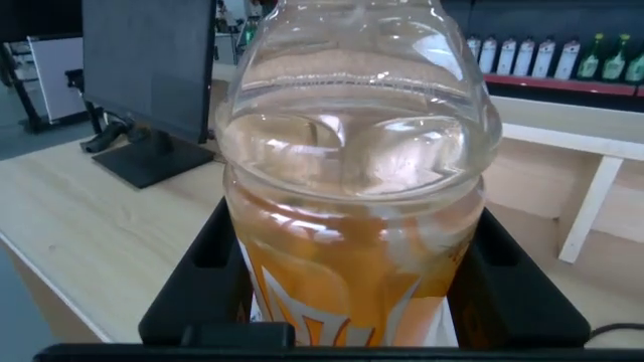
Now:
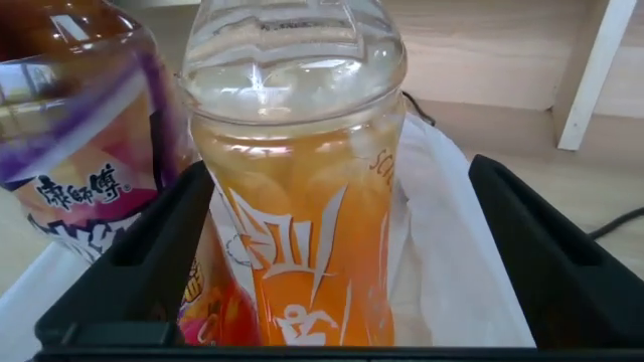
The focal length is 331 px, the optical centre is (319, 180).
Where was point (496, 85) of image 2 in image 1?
[514, 192]
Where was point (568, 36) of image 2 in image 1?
[571, 170]
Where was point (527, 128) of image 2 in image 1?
[536, 233]
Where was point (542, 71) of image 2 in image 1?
[551, 190]
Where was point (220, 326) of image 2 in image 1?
out of view
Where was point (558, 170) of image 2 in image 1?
[557, 277]
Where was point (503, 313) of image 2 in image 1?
out of view
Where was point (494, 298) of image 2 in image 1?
out of view
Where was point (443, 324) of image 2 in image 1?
out of view
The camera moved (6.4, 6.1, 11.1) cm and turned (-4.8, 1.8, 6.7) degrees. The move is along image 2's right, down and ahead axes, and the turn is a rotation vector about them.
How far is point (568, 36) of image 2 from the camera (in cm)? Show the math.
Match in image 1: (571, 170)
Lens distortion: small
Corrected for the turn = (571, 170) rotated by (4.8, -1.8, -6.7) degrees = (553, 114)
Disparity in y = 114 - 36 = 78 px
Pixels from centre = 114 - 180 = -66 px
Depth = (focal length * move down - pixels from centre * move ahead) / disparity = (331 * 6.1 - (-66) * 11.1) / 78 = (2019.1 - (-732.6)) / 78 = 2751.7 / 78 = 35.3 cm
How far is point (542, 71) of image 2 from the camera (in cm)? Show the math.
Match in image 1: (551, 190)
Lens distortion: small
Corrected for the turn = (551, 190) rotated by (4.8, -1.8, -6.7) degrees = (535, 136)
Disparity in y = 136 - 71 = 65 px
Pixels from centre = 136 - 180 = -44 px
Depth = (focal length * move down - pixels from centre * move ahead) / disparity = (331 * 6.1 - (-44) * 11.1) / 65 = (2019.1 - (-488.4)) / 65 = 2507.5 / 65 = 38.6 cm
